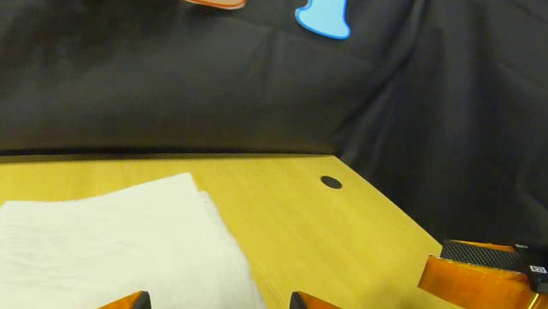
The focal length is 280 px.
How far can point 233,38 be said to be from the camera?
7.32 inches

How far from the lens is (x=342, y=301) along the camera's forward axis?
0.157m

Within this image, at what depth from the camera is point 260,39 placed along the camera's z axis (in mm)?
193

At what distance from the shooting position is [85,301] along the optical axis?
95mm

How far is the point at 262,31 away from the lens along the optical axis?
0.190 metres

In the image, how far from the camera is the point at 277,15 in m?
0.188

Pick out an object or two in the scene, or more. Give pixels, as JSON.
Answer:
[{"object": "wooden table", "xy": [347, 245]}, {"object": "white trousers", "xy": [110, 258]}]
